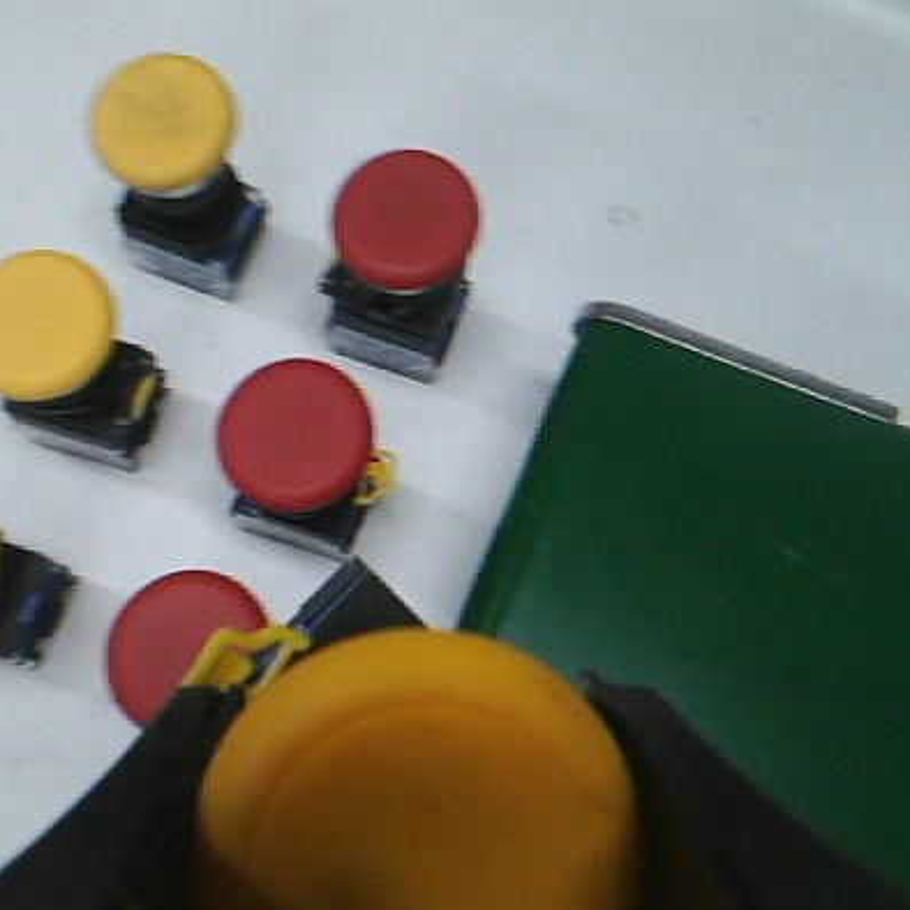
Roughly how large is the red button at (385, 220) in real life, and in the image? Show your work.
Real span ≈ 3.5 cm
Opposite edges: (333, 220), (476, 220)
Apparent span = 476 − 333 = 143 px
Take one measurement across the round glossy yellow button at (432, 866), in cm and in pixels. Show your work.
Real span ≈ 3.7 cm
Opposite edges: (199, 866), (638, 866)
Apparent span = 638 − 199 = 439 px
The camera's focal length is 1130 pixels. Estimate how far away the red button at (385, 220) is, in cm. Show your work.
Depth = focal length × real span ÷ apparent span = 1130 × 3.5 ÷ 143 = 27.7 cm
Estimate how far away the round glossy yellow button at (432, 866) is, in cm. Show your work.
Depth = focal length × real span ÷ apparent span = 1130 × 3.7 ÷ 439 = 9.5 cm
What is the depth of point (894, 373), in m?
0.351
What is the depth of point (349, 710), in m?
0.095
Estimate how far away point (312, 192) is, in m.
0.363
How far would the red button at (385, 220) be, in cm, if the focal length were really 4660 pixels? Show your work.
Depth = focal length × real span ÷ apparent span = 4660 × 3.5 ÷ 143 = 114.1 cm
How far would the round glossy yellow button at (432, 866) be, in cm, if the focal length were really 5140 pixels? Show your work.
Depth = focal length × real span ÷ apparent span = 5140 × 3.7 ÷ 439 = 43.3 cm
